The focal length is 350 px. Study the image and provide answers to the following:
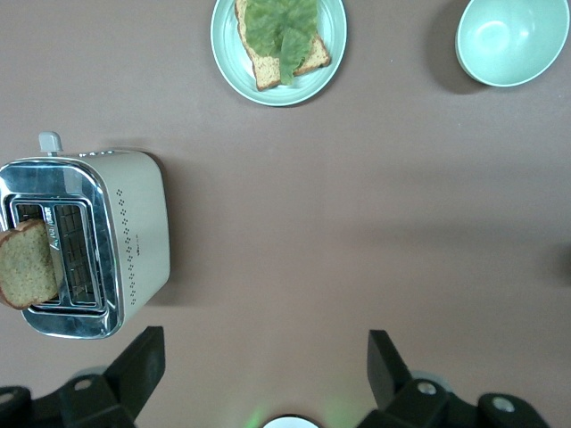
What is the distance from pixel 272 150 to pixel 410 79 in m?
0.237

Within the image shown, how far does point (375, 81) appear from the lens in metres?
0.525

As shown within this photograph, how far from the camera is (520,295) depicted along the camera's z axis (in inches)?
23.09

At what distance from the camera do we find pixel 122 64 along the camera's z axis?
55.3cm

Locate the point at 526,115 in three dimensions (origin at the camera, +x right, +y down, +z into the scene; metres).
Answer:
(0.360, -0.155, 0.517)

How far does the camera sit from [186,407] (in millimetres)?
711

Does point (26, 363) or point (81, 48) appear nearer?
point (81, 48)

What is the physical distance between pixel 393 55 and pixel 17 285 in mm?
599

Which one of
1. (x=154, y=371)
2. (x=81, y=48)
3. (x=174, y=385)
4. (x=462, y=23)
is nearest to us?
(x=154, y=371)

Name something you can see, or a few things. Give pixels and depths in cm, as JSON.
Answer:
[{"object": "bread slice", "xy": [28, 262], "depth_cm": 43.5}]

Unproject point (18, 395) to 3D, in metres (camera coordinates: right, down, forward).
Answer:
(-0.081, 0.053, 0.103)

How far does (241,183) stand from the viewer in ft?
1.915

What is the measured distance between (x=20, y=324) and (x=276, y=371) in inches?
20.83

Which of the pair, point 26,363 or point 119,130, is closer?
point 119,130

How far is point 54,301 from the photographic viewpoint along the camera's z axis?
47.1 cm

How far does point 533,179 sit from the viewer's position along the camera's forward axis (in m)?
0.538

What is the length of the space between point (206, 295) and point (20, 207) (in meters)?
0.321

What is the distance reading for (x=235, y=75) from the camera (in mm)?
530
